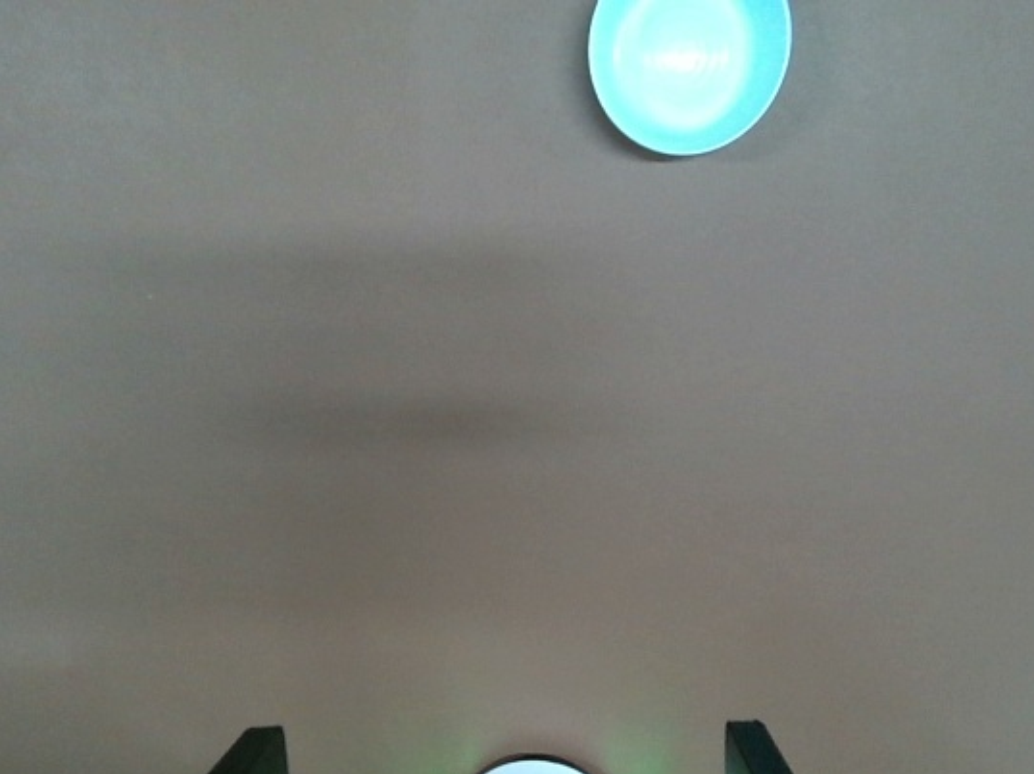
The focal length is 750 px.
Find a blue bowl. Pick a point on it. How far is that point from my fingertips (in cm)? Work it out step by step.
Where the fingertips would meet: pixel (507, 734), depth ≈ 16.4 cm
Blue bowl: pixel (687, 72), depth ≈ 48.6 cm
Ahead = object depth - fingertip depth = 48.6 - 16.4 = 32.2 cm
Right of the fingertips ≈ 9.7 cm
Down from the fingertips ≈ -31.8 cm
Total distance = sqrt(ahead^2 + right^2 + down^2) = sqrt(32.2^2 + 9.7^2 + (-31.8)^2) = 46.3 cm
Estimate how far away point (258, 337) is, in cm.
56.9
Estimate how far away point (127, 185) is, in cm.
52.9
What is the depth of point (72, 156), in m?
0.522
